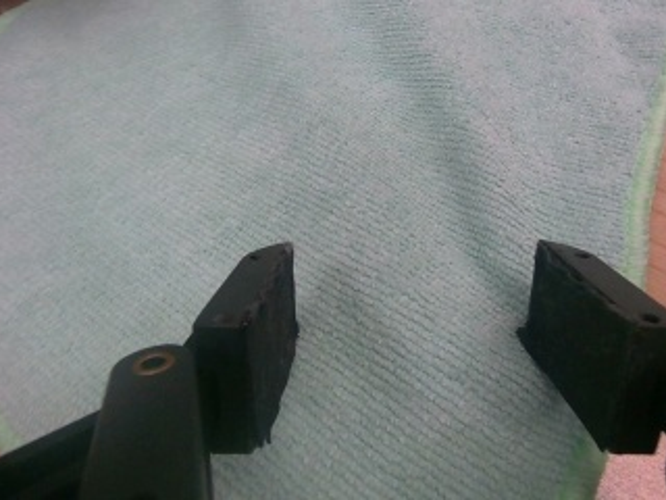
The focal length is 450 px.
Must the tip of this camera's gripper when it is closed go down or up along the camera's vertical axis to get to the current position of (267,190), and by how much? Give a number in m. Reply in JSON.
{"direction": "up", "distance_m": 0.024}

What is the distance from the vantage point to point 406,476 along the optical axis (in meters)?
0.092

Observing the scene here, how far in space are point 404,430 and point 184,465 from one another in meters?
0.059

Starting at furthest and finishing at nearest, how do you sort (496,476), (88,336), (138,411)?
(88,336) → (496,476) → (138,411)

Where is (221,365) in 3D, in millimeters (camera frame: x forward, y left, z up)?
(68, 16, -17)

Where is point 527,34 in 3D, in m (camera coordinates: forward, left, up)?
(0.159, -0.071, 0.079)

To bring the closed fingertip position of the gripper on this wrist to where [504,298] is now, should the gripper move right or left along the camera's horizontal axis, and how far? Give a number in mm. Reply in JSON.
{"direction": "right", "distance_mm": 20}

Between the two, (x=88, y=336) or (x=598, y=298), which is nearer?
(x=598, y=298)

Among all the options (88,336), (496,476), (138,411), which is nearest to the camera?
(138,411)

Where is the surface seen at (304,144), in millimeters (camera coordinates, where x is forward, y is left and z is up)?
(144, 8, 33)

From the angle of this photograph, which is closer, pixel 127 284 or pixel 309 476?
pixel 309 476

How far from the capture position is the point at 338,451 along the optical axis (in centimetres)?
9.6

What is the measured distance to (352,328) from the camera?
110 millimetres

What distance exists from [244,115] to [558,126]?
0.102 meters

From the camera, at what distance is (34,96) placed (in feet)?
0.569

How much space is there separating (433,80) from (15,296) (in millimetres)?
139

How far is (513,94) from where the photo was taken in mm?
144

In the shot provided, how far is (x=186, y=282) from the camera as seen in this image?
0.405ft

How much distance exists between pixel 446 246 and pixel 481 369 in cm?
3.4

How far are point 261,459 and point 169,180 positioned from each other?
0.286 feet

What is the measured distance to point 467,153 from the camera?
133 mm

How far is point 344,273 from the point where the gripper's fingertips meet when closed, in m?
0.018

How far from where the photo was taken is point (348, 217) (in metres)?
0.128

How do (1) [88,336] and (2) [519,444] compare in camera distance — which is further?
(1) [88,336]

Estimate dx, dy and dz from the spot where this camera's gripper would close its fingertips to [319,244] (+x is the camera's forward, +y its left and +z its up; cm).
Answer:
(1.1, 2.2, 0.8)

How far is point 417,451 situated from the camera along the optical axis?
0.094 metres
